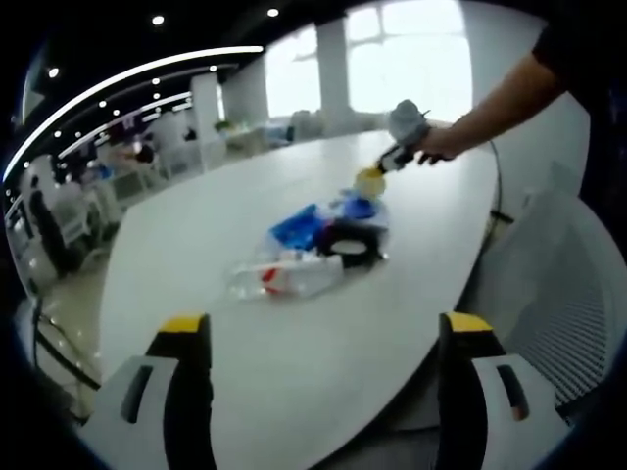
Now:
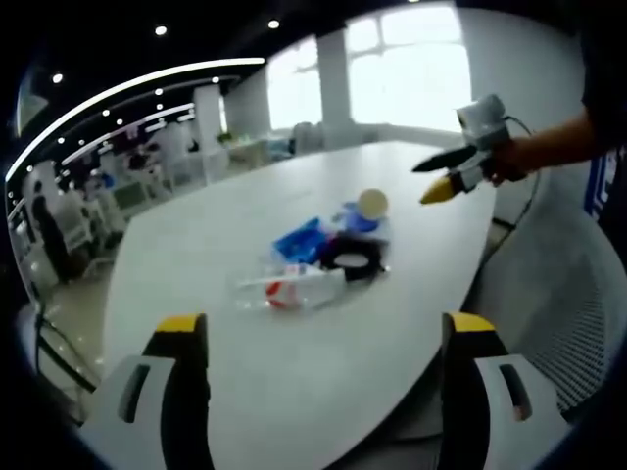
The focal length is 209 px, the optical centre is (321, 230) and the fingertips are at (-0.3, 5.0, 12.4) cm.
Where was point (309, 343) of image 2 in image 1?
[306, 331]
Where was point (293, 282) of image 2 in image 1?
[290, 268]
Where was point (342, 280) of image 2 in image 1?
[339, 267]
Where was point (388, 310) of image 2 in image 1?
[386, 298]
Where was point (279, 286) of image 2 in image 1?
[275, 273]
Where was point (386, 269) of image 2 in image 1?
[384, 257]
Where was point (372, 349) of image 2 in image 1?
[370, 337]
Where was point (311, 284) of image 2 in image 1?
[308, 271]
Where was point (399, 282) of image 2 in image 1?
[397, 269]
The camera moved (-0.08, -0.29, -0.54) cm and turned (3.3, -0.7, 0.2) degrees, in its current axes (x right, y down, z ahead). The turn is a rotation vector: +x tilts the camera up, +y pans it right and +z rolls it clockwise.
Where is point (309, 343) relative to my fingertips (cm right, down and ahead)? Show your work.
Same point in image 1: (306, 331)
Lens distortion: too large to triangulate
Depth: about 24.2 cm
Right of the camera: about -1.7 cm
Down from the camera: about 14.6 cm
From the fingertips = (right, down, depth) - fingertips = (-1.7, 14.6, 24.2) - (-0.3, 5.0, 12.4) = (-1.4, 9.6, 11.8) cm
Between the fingers? no
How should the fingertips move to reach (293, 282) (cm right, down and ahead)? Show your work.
Same point in image 1: (290, 268)
Lens distortion: small
Without the rotation = (290, 268) rotated by (-3.3, 0.7, -0.2) degrees = (292, 281)
Disparity in x = 292 - 293 = -1 px, too small to triangulate
Depth: about 27.8 cm
Right of the camera: about -3.8 cm
Down from the camera: about 7.1 cm
From the fingertips = (right, down, depth) - fingertips = (-3.8, 7.1, 27.8) - (-0.3, 5.0, 12.4) = (-3.5, 2.1, 15.4) cm
Between the fingers? no
